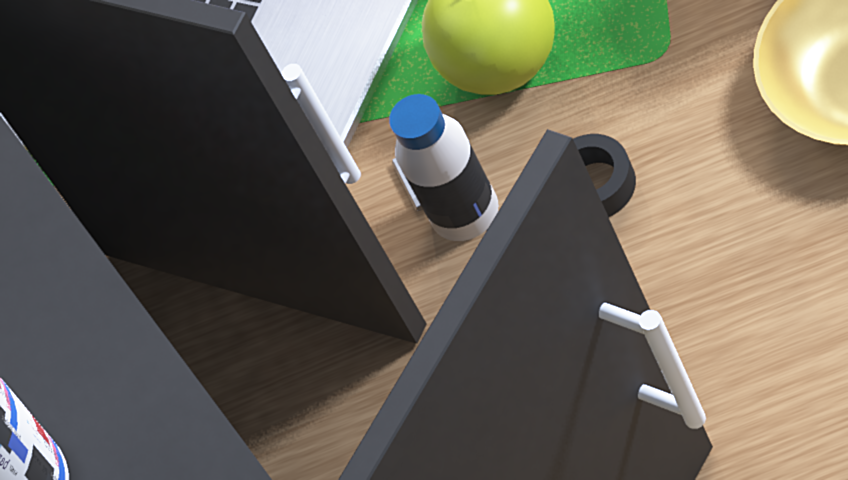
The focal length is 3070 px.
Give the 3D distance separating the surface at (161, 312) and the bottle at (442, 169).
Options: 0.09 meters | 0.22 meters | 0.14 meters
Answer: 0.22 meters
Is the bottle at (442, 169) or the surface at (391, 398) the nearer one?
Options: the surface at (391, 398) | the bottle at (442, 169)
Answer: the surface at (391, 398)
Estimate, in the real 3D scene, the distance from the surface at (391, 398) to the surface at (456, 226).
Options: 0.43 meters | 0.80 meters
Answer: 0.43 meters
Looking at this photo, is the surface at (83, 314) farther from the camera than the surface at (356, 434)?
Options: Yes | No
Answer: No
